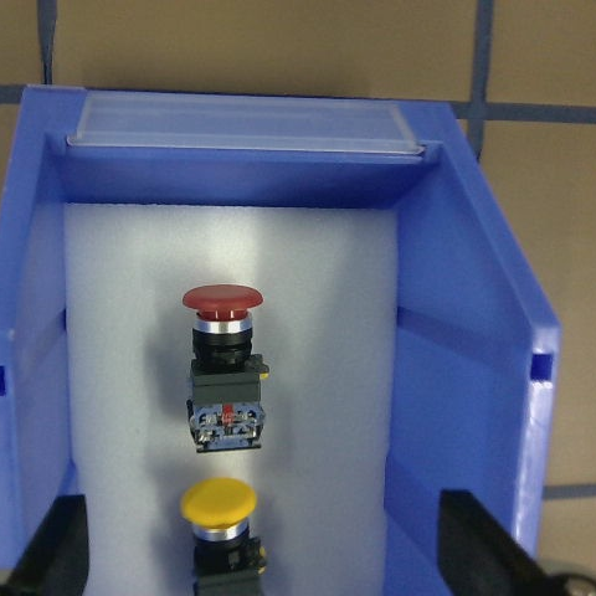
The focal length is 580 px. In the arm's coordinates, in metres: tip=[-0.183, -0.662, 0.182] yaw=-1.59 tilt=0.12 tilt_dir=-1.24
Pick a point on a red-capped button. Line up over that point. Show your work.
Red-capped button: at (224, 301)
Where the gripper would land: (215, 405)
Gap right in the picture: about 0.005 m
Gap up in the picture: about 0.049 m
Picture right, in the arm's axes = (cos(yaw), sin(yaw)) = (cos(-1.59), sin(-1.59)) = (-0.019, -1.000)
Picture up, in the arm's axes = (-sin(yaw), cos(yaw)) = (1.000, -0.019)
Move = gap right * picture right + gap up * picture up = 0.005 * (-0.019, -1.000) + 0.049 * (1.000, -0.019) = (0.049, -0.006) m
Target = tip + move = (-0.183, -0.662) + (0.049, -0.006) = (-0.134, -0.668) m
Length of the move = sqrt(0.049^2 + (-0.006)^2) = 0.049 m
Lined up already (within 0.02 m)? 0.049 >= 0.02, so no
